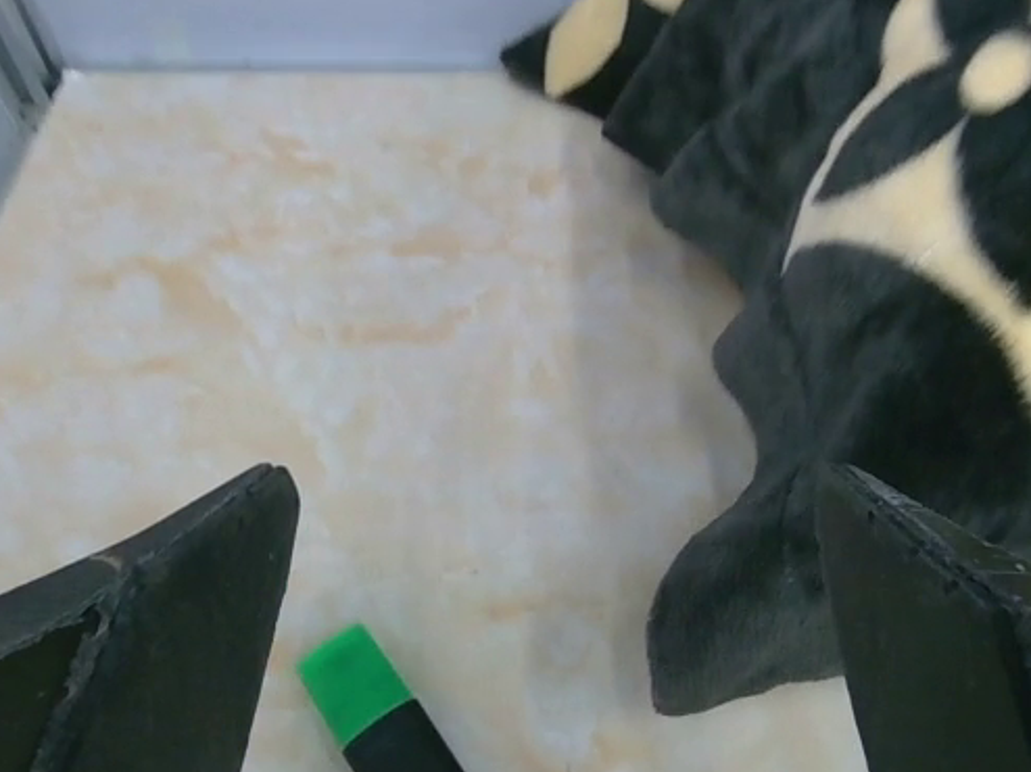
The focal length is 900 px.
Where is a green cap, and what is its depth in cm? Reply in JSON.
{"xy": [351, 677], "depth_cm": 28.6}
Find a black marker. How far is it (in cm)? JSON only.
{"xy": [387, 737], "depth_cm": 27.6}
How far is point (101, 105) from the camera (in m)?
0.474
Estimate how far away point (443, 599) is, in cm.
31.8
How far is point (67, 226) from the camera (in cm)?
41.9
